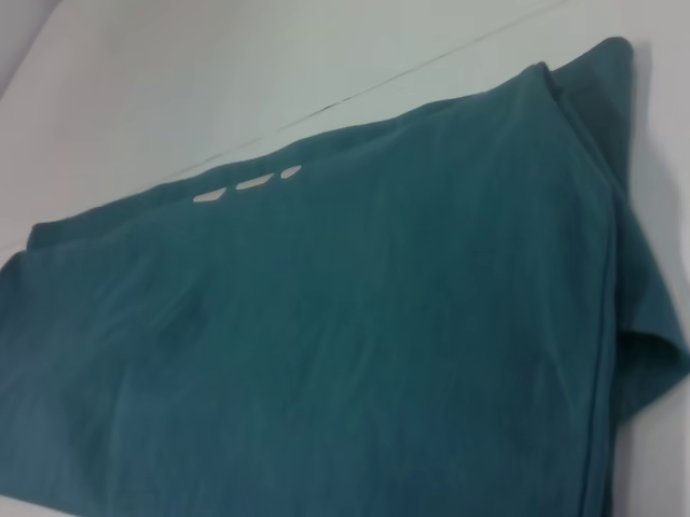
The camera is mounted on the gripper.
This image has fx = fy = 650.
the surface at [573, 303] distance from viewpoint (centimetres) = 25
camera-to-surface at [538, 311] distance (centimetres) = 26
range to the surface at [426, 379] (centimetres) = 27
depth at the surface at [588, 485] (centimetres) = 22
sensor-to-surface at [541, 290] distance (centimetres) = 26
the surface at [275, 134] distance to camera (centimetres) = 47
